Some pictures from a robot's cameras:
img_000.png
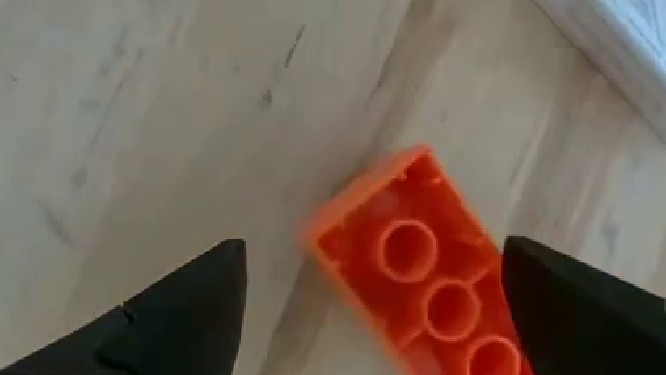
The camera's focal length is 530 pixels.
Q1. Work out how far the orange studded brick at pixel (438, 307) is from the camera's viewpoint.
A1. Around 112 mm.

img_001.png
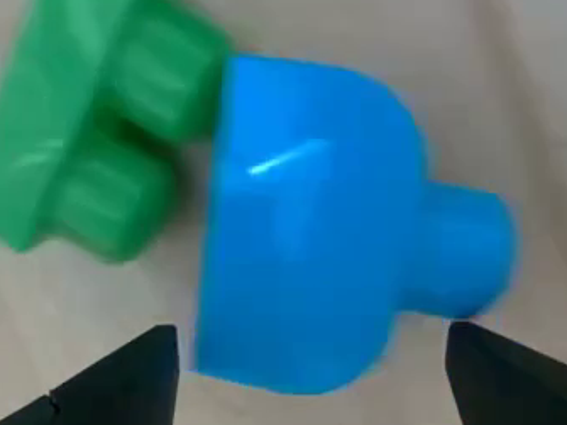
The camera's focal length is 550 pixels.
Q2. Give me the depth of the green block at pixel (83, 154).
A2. Around 114 mm.

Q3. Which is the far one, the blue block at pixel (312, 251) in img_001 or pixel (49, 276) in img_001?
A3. Pixel (49, 276) in img_001.

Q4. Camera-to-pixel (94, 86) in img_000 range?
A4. Around 113 mm.

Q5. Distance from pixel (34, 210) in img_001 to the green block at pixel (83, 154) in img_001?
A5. Around 16 mm.

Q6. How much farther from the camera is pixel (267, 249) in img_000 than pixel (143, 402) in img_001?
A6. 42 mm.

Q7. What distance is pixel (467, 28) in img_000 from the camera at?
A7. Around 130 mm.

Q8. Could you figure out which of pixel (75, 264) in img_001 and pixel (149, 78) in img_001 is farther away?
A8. Pixel (75, 264) in img_001.

